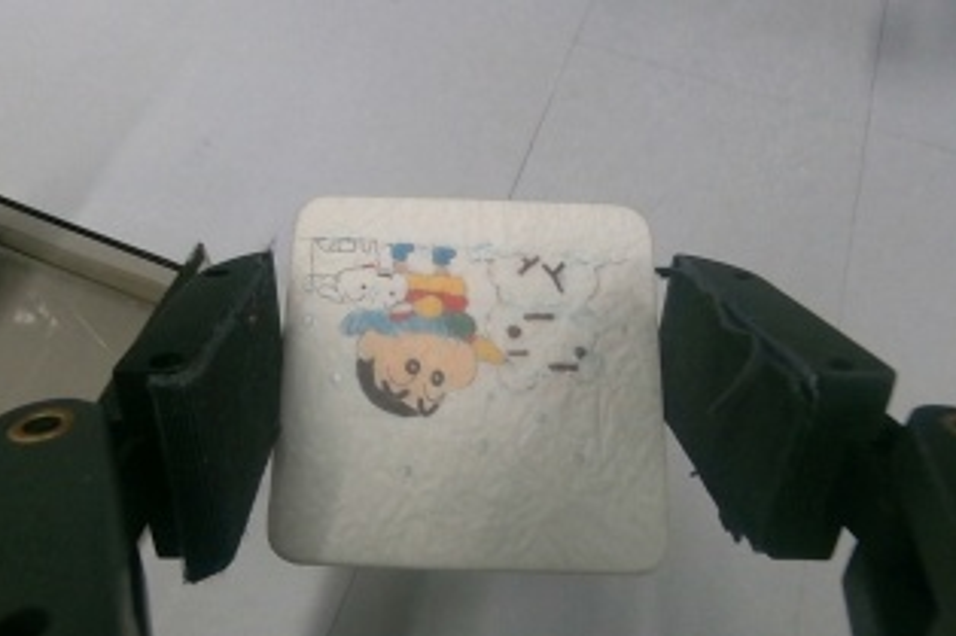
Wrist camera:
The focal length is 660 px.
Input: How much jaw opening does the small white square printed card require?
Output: around 5 centimeters
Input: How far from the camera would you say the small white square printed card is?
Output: around 9 centimeters
